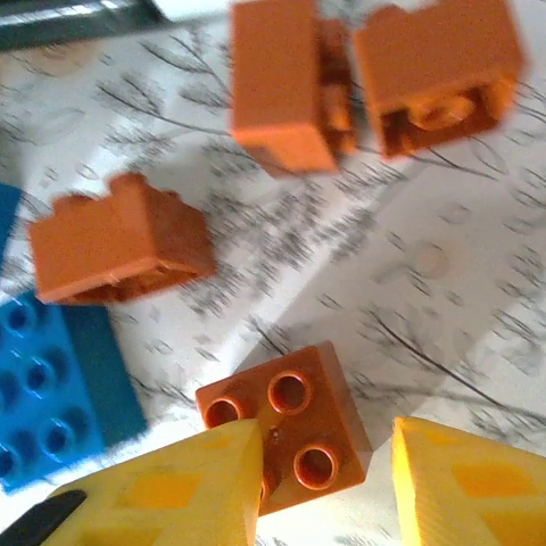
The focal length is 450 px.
Is the blue brick at x=35, y=388 the wrong answer to 'which is more to the right in this image, the blue brick at x=35, y=388 or the tipped orange brick at x=122, y=246?'

Yes.

Printed on a clear overhead transparency and flipped over, which side of the tipped orange brick at x=122, y=246 would the blue brick at x=35, y=388 show up on, left or right?

Right.

